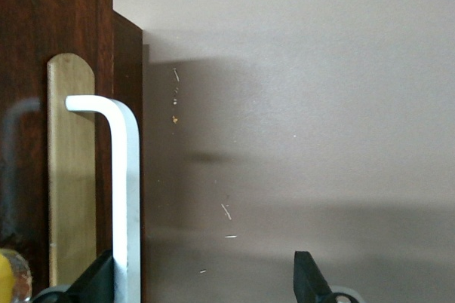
the handle bar at pixel <125, 190> L/R = left
